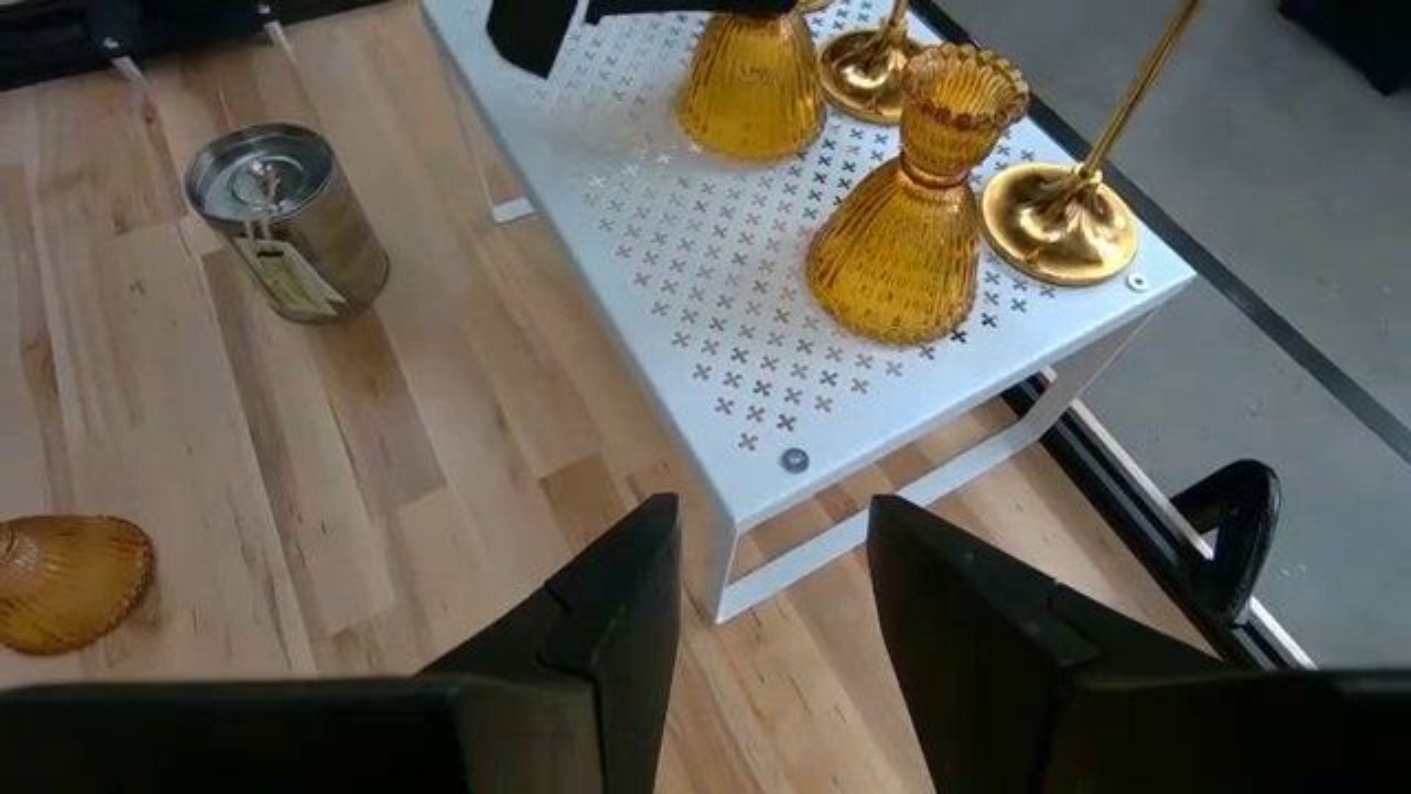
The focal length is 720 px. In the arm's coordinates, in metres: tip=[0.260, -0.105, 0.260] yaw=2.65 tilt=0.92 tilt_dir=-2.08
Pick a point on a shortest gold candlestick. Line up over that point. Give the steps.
Shortest gold candlestick: pixel (865, 56)
Where the gripper would land: (731, 747)
Error right in the picture: about 0.060 m
Error up in the picture: about 0.277 m
Picture right, in the arm's axes = (cos(yaw), sin(yaw)) = (cos(2.65), sin(2.65)) = (-0.882, 0.472)
Picture up, in the arm's axes = (-sin(yaw), cos(yaw)) = (-0.472, -0.882)
Move = error right * picture right + error up * picture up = 0.060 * (-0.882, 0.472) + 0.277 * (-0.472, -0.882) = (-0.184, -0.216) m
Goal = tip + move = (0.260, -0.105) + (-0.184, -0.216) = (0.076, -0.321) m
Length of the move = sqrt((-0.184)^2 + (-0.216)^2) = 0.284 m
Lined up to begin with (within 0.02 m)? 0.284 >= 0.02, so no
